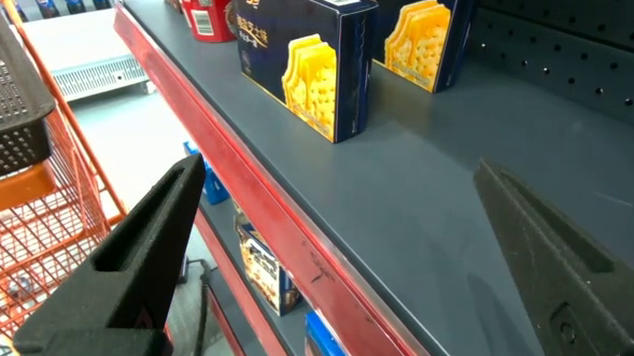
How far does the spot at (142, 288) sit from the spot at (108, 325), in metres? 0.014
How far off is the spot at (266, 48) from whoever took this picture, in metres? 0.326
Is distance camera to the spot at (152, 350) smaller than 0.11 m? yes
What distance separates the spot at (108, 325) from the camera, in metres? 0.065
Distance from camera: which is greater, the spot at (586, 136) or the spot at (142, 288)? spot at (586, 136)
